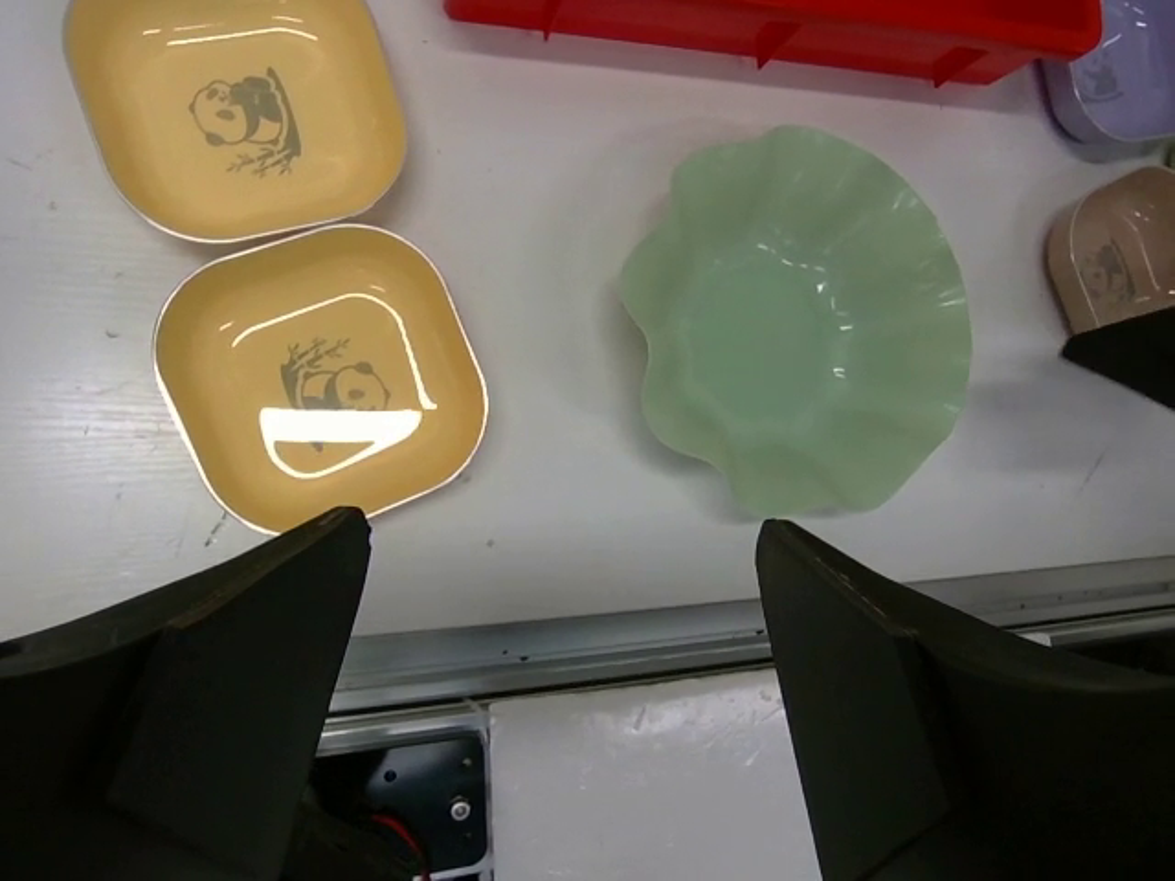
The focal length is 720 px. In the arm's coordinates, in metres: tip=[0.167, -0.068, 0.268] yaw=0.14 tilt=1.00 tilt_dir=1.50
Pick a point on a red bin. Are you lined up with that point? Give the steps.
Red bin: at (940, 41)
Going straight down, the gripper lands at: (432, 513)
Offset right in the picture ≈ 0.289 m
Offset up in the picture ≈ 0.288 m
Picture right, in the arm's axes = (cos(yaw), sin(yaw)) = (cos(0.14), sin(0.14)) = (0.990, 0.140)
Picture up, in the arm's axes = (-sin(yaw), cos(yaw)) = (-0.140, 0.990)
Move = offset right × picture right + offset up × picture up = 0.289 × (0.990, 0.140) + 0.288 × (-0.140, 0.990) = (0.246, 0.326) m
Goal = tip + move = (0.167, -0.068) + (0.246, 0.326) = (0.413, 0.258) m
Distance to move = √(0.246² + 0.326²) = 0.408 m
Lined up (within 0.02 m)? 0.408 ≥ 0.02, so no
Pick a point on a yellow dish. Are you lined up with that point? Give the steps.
Yellow dish: at (246, 120)
Going straight down, the gripper lands at: (432, 513)
Offset right in the picture ≈ -0.103 m
Offset up in the picture ≈ 0.207 m
Picture right, in the arm's axes = (cos(yaw), sin(yaw)) = (cos(0.14), sin(0.14)) = (0.990, 0.140)
Picture up, in the arm's axes = (-sin(yaw), cos(yaw)) = (-0.140, 0.990)
Move = offset right × picture right + offset up × picture up = -0.103 × (0.990, 0.140) + 0.207 × (-0.140, 0.990) = (-0.131, 0.191) m
Goal = tip + move = (0.167, -0.068) + (-0.131, 0.191) = (0.036, 0.123) m
Distance to move = √((-0.131)² + 0.191²) = 0.232 m
Lined up (within 0.02 m)? 0.232 ≥ 0.02, so no
